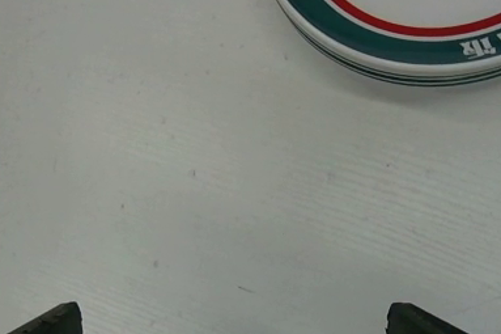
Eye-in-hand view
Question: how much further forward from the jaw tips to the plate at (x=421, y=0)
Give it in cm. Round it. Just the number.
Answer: 20

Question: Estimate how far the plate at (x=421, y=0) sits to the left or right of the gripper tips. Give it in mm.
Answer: 105 right

